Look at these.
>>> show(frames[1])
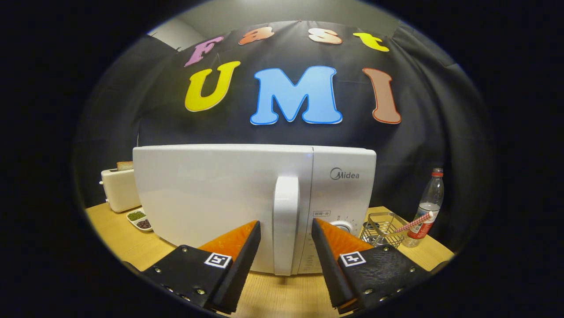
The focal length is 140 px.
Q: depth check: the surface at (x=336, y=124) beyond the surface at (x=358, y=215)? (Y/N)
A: Y
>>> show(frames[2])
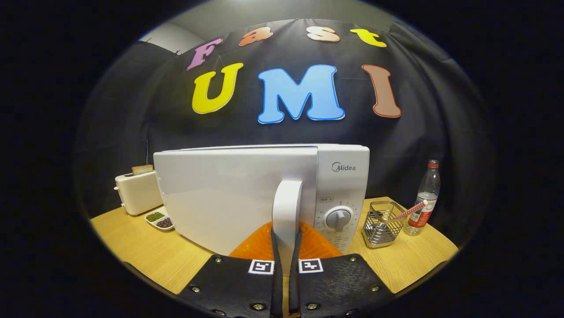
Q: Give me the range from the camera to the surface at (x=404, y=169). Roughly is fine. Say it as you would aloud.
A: forty-six centimetres
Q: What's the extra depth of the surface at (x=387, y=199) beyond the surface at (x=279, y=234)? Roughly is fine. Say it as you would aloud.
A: thirty-eight centimetres
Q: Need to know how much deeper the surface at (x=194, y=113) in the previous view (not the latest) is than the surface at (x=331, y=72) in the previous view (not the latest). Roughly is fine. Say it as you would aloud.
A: nine centimetres
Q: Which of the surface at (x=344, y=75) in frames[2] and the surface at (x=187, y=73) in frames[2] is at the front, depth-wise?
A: the surface at (x=344, y=75) in frames[2]
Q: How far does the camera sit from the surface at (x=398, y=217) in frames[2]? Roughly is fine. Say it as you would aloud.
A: twenty-one centimetres
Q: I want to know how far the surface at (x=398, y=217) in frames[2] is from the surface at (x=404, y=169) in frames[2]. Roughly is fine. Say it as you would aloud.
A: thirty-nine centimetres
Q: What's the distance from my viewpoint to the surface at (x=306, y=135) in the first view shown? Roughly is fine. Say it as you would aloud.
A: forty-eight centimetres
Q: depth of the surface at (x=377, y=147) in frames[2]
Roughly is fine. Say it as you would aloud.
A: forty-eight centimetres
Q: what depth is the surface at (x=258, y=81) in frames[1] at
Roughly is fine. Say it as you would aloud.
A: forty-nine centimetres
